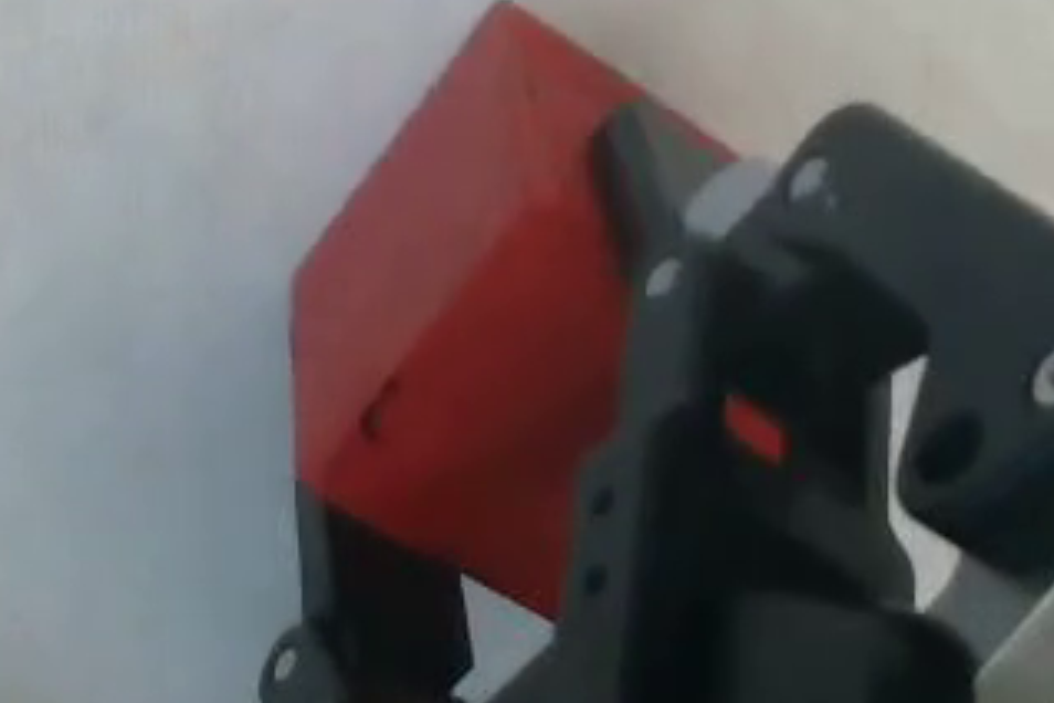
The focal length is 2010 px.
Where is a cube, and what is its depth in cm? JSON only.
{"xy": [455, 353], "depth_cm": 23.1}
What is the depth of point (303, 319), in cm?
27.4
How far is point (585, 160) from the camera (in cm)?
23.1
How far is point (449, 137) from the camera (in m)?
0.252
